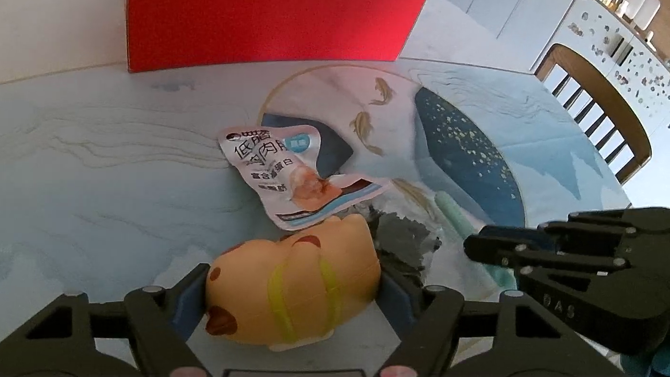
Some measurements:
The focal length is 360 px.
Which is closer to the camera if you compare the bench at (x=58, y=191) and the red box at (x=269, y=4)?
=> The bench.
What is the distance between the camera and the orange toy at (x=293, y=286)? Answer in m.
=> Approx. 0.119 metres.
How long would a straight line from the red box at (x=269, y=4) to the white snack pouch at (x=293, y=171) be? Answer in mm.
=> Approx. 146 millimetres.
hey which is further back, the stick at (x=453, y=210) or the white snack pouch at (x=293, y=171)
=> The stick.
